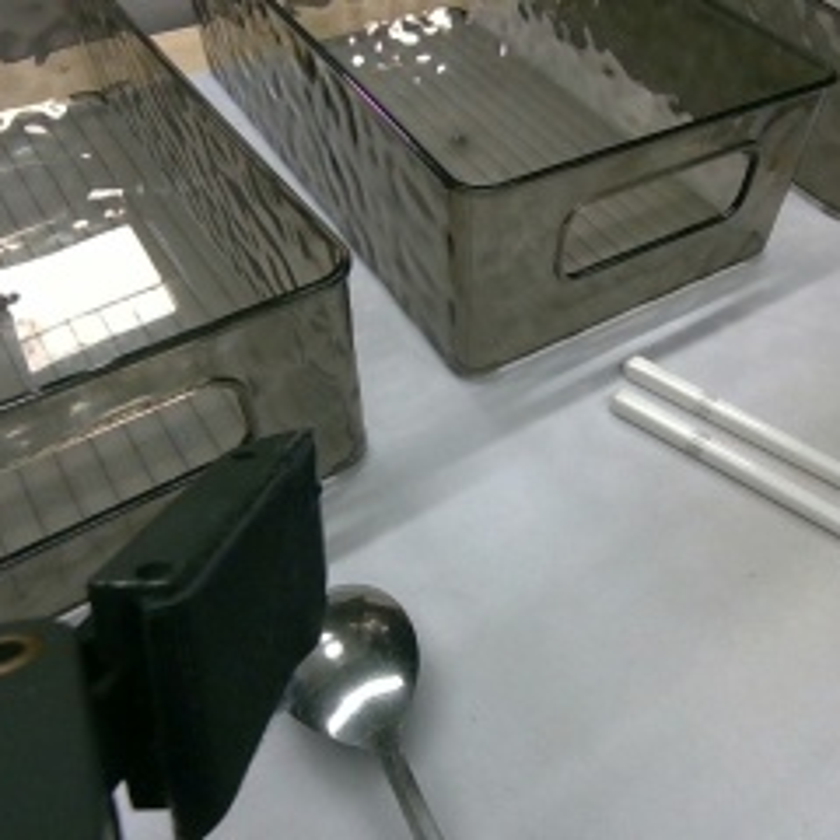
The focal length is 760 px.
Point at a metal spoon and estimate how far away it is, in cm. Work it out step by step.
Position in the image: (348, 691)
Edges: (301, 722), (409, 710)
Size in pixels = √((409 - 301)² + (722 - 710)²) = 109 px
Actual size ≈ 2.5 cm
Depth = focal length × actual size / size in pixels = 760 × 2.5 / 109 = 17.4 cm
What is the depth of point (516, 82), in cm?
39.1
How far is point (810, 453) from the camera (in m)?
0.247
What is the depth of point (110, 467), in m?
0.225
